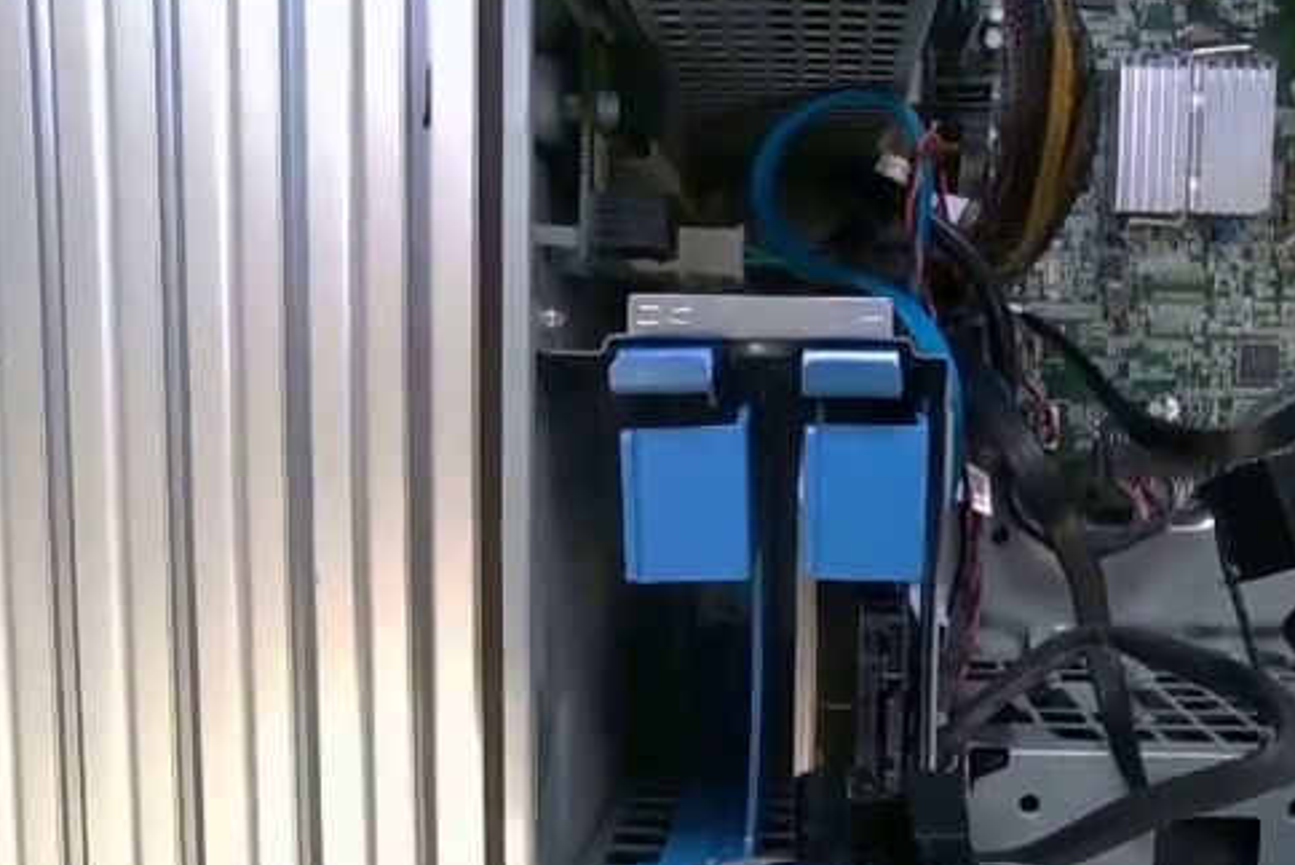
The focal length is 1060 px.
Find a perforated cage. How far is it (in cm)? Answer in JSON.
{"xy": [747, 36], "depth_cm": 19.2}
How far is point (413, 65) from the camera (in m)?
0.333
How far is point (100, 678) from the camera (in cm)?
34.7
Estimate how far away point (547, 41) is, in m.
0.170
